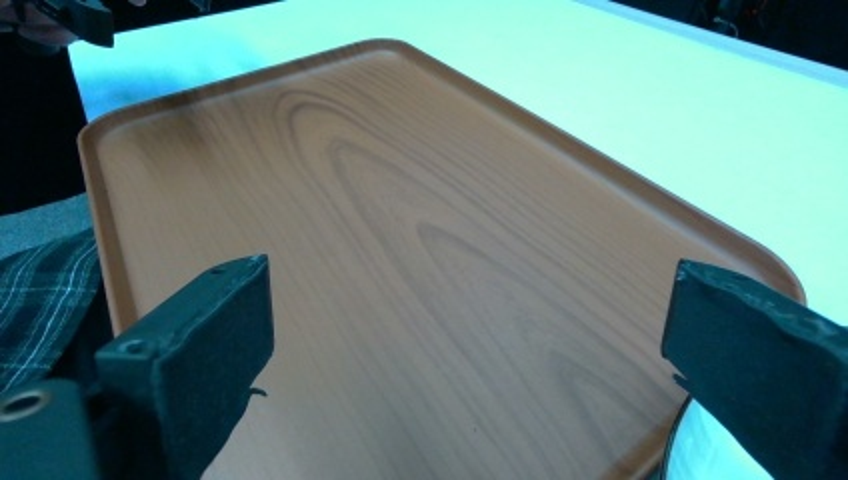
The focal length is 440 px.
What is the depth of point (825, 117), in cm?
31.1
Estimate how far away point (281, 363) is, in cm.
18.4
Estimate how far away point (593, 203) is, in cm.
24.9
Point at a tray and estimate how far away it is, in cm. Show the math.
Pixel: (401, 231)
Opposite edges: (103, 259), (777, 259)
Span in the image = 777 - 103 = 674 px
True span: about 33.0 cm
Depth = focal length * true span / span in the image = 440 * 33.0 / 674 = 21.5 cm
